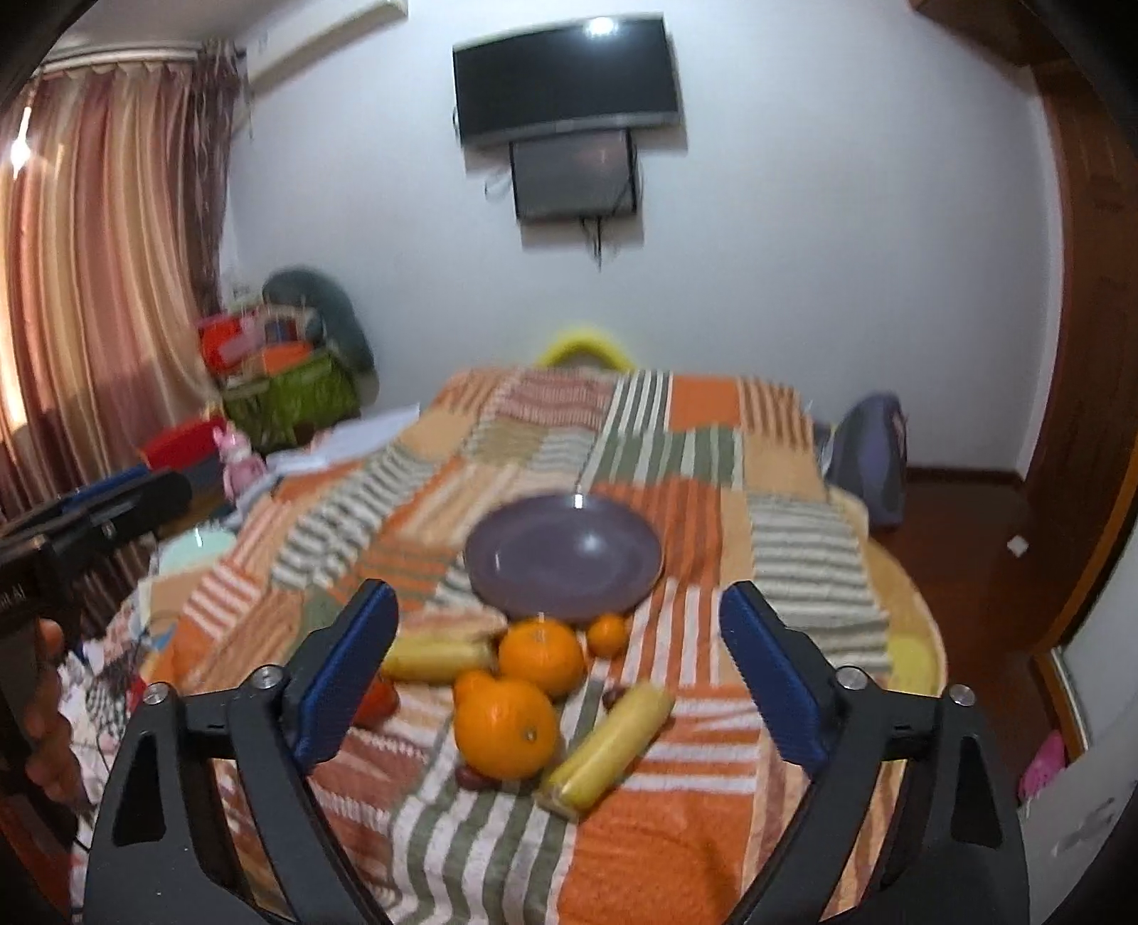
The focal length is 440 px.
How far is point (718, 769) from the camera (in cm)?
23.0
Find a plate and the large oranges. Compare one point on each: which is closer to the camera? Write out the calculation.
Plate: pixel (562, 556), depth ≈ 43.4 cm
Large oranges: pixel (506, 726), depth ≈ 22.1 cm
Compare the depths: 22.1 < 43.4
Answer: large oranges
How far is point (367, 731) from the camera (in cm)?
26.1
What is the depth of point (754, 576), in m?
0.382
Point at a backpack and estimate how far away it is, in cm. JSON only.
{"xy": [868, 456], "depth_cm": 116.6}
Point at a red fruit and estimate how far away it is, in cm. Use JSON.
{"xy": [378, 701], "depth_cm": 26.4}
